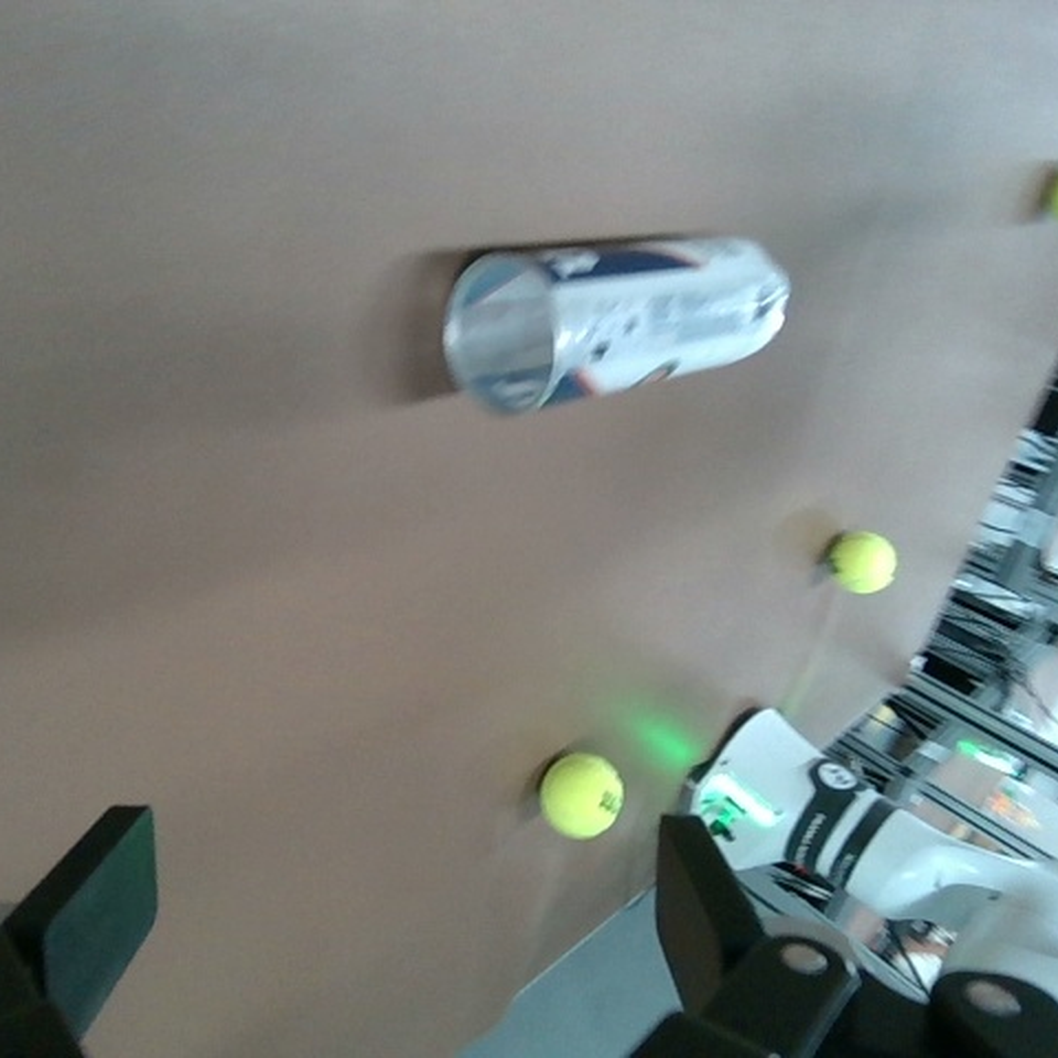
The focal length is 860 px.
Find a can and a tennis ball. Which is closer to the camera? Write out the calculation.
Can: pixel (565, 325), depth ≈ 38.3 cm
Tennis ball: pixel (578, 792), depth ≈ 69.4 cm
Compare the depths: 38.3 < 69.4
Answer: can
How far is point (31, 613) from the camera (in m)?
0.34
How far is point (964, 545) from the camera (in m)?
1.37
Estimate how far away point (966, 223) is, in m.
0.80
